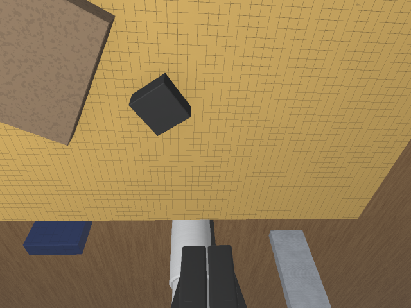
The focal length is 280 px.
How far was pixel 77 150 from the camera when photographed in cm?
34.4

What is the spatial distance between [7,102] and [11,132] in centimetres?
6.7

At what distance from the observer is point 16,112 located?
0.910ft

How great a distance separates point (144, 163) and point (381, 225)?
2378 mm

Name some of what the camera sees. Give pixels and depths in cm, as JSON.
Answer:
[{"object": "block", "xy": [161, 104], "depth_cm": 28.1}]

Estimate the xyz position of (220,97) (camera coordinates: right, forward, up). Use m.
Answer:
(0.017, 0.307, 0.063)

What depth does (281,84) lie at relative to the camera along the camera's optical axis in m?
0.300

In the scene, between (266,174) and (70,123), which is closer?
(70,123)

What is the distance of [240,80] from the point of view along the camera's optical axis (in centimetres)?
29.5

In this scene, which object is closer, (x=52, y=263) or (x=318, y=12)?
(x=318, y=12)

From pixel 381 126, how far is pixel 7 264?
279.7 cm

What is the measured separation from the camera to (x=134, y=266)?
2.371 m

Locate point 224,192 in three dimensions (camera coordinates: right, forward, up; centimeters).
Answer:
(2.7, 40.7, -5.6)

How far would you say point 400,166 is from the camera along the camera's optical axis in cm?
174.7

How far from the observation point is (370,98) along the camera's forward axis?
317mm

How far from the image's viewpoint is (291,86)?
0.302m

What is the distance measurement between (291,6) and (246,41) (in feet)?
0.160

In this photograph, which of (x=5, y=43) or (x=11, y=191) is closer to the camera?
(x=5, y=43)
